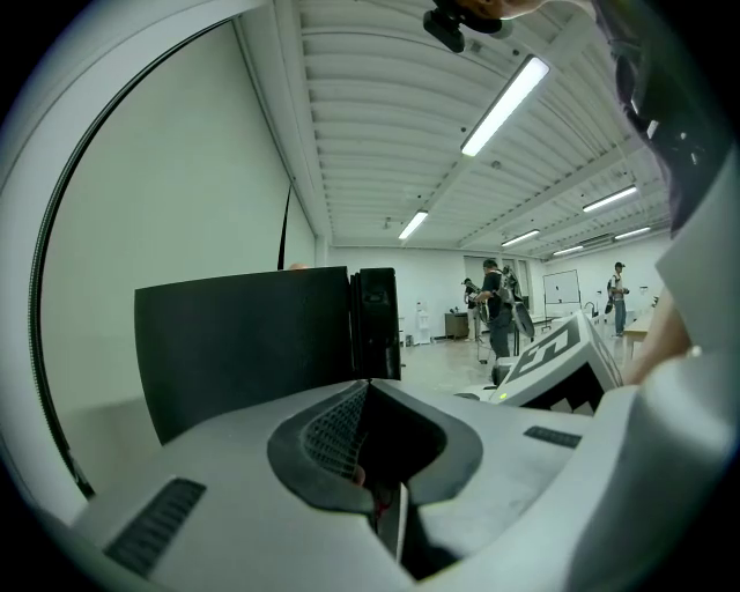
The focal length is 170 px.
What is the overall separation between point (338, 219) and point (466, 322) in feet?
13.569

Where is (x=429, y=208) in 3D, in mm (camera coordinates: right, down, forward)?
(1126, -1589, 2910)

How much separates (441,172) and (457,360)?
306.2 centimetres

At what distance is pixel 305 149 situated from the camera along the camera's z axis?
1500 mm

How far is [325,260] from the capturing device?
12.101 feet

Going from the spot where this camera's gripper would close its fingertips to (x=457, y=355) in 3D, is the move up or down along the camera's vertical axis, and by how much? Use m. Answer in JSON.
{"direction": "down", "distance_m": 1.102}

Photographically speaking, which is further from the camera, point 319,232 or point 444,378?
point 319,232

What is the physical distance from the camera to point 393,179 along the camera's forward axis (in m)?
2.351

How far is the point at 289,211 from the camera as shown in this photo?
1871 mm

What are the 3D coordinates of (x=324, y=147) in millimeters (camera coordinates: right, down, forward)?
(-520, -1765, 1681)

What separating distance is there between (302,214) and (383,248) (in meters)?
2.551

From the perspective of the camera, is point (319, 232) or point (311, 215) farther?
point (319, 232)

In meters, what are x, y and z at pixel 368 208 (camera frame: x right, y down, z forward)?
(0.004, -1.676, 3.169)

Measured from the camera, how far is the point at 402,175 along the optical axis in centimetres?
224.2

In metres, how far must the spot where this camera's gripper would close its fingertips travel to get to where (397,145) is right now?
2.465

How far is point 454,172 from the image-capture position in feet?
6.651

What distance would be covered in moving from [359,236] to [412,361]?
3.309 metres

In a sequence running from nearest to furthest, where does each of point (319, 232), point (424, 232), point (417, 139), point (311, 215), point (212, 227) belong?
1. point (212, 227)
2. point (417, 139)
3. point (311, 215)
4. point (319, 232)
5. point (424, 232)

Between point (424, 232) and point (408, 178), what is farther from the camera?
point (424, 232)

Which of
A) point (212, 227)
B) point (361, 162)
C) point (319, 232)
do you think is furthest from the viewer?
point (319, 232)

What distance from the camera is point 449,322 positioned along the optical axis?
4569 millimetres

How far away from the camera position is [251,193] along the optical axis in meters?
1.023

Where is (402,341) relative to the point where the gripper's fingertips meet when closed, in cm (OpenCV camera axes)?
(86.8, 111.6, 414.5)

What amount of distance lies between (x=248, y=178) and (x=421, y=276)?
429.2 centimetres

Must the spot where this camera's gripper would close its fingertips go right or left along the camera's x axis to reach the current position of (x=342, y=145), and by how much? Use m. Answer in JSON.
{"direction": "left", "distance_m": 0.304}

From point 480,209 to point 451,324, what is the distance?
9.737ft

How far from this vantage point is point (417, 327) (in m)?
4.430
